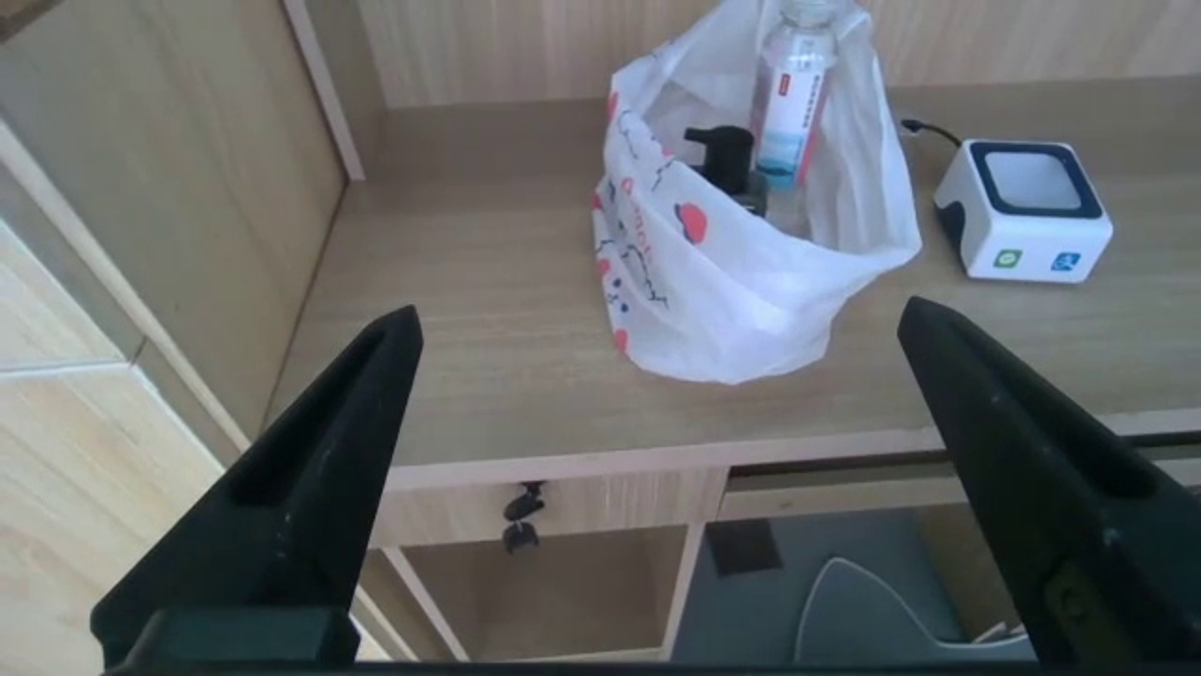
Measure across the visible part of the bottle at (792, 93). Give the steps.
True size ~ 4.7 cm
Endpoints: (757, 88), (822, 98)
Size in pixels = sqrt((822 - 757)**2 + (98 - 88)**2) = 66 px
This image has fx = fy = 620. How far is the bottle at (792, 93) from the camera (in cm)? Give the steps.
Distance from the camera = focal length * true size / size in pixels = 620 * 4.7 / 66 = 44.2 cm
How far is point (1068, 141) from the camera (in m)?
0.638
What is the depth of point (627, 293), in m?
0.450
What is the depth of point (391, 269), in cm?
49.6
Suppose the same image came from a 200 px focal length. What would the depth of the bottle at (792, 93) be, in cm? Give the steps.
Distance from the camera = focal length * true size / size in pixels = 200 * 4.7 / 66 = 14.2 cm
